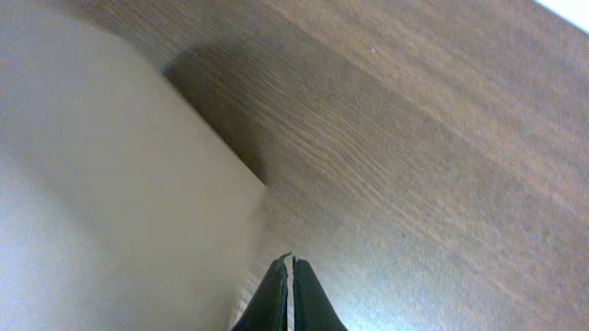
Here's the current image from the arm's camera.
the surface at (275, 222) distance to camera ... 30 cm
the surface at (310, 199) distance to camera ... 30 cm
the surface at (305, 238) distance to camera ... 30 cm
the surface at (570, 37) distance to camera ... 28 cm
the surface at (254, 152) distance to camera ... 30 cm
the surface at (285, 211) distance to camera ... 30 cm
